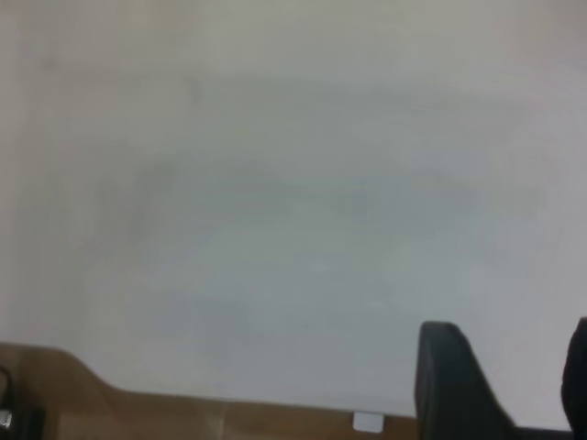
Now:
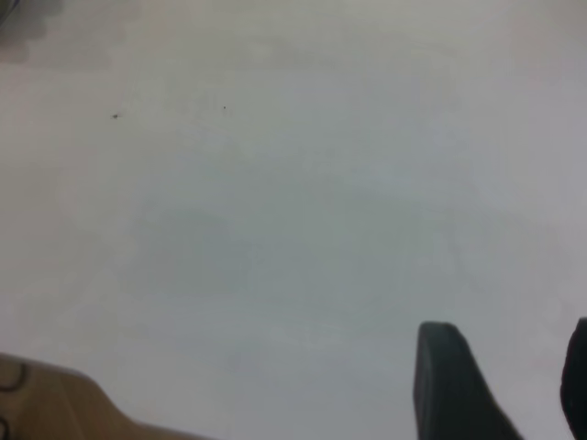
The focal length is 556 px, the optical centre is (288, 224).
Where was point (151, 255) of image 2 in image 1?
[111, 214]
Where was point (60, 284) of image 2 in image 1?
[19, 258]
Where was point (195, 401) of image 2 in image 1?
[180, 362]
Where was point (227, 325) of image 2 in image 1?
[202, 280]
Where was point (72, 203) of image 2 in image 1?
[16, 166]
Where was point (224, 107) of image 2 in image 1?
[166, 36]
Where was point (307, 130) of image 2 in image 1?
[262, 53]
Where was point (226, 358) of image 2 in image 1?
[205, 314]
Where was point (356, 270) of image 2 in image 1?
[330, 205]
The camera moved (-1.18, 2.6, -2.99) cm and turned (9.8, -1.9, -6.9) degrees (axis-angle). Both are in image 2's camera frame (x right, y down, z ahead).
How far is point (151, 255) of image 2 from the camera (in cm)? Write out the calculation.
In image 1: (111, 214)
Lens distortion: small
With the camera's turn undone = (111, 214) rotated by (-9.8, 1.9, 6.9) degrees = (126, 289)
Disparity in y = 289 − 255 = 34 px
Pixels from centre = 289 − 224 = 65 px
Depth = (focal length × move down − pixels from centre × move ahead) / disparity = (556 × 2.6 − 65 × (-2.99)) / 34 = (1445.6 − (-194.35)) / 34 = 1639.95 / 34 = 48.2 cm
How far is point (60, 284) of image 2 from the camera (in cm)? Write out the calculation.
In image 1: (19, 258)
Lens distortion: small
With the camera's turn undone = (19, 258) rotated by (-9.8, 1.9, 6.9) degrees = (28, 322)
Disparity in y = 322 − 284 = 38 px
Pixels from centre = 322 − 224 = 98 px
Depth = (focal length × move down − pixels from centre × move ahead) / disparity = (556 × 2.6 − 98 × (-2.99)) / 38 = (1445.6 − (-293.02)) / 38 = 1738.62 / 38 = 45.8 cm
